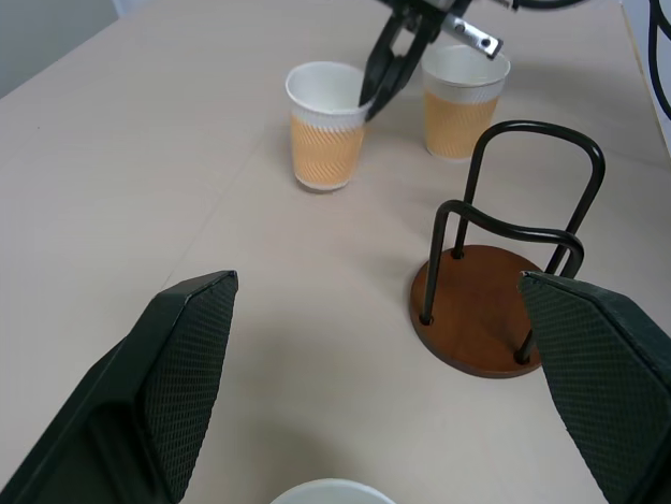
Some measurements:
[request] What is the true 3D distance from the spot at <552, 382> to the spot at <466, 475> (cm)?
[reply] 17.4
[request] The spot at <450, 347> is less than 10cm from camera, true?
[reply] no
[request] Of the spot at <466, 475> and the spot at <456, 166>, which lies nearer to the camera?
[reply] spot at <466, 475>
